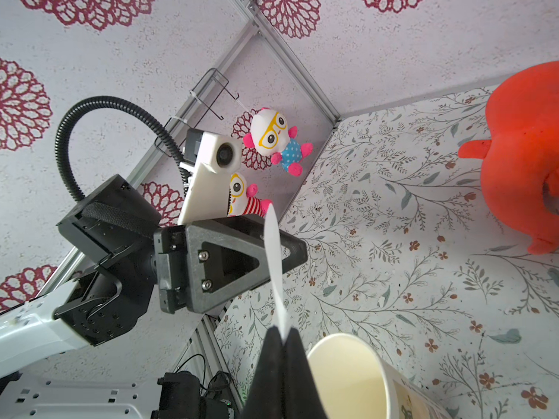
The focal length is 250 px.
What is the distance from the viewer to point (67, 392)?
35.9cm

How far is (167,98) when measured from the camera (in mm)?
630

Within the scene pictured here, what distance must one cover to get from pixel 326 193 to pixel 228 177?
1.524 ft

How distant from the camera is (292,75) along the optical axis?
0.78m

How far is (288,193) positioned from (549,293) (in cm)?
64.2

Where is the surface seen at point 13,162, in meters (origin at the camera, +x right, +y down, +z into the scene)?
(-0.545, -0.090, 0.516)

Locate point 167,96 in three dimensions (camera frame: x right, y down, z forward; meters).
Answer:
(-0.284, -0.268, 0.630)

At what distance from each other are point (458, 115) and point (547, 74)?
190 mm

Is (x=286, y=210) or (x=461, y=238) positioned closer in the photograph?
(x=461, y=238)

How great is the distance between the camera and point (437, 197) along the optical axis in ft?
1.36

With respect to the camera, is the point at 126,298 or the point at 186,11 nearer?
the point at 126,298

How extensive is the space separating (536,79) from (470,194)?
153 mm

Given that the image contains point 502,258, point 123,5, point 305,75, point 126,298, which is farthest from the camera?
point 305,75

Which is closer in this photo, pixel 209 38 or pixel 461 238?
pixel 461 238

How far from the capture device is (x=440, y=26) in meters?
0.47

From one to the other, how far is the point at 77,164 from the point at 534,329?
0.81 m

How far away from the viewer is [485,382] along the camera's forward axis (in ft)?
0.88

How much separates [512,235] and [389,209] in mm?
184

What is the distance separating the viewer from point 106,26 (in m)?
0.56

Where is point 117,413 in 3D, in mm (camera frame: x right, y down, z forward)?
(-232, 273, 369)

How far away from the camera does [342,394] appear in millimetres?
224

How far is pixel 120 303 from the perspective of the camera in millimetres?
253

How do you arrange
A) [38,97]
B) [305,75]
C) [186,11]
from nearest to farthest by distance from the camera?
[38,97]
[186,11]
[305,75]
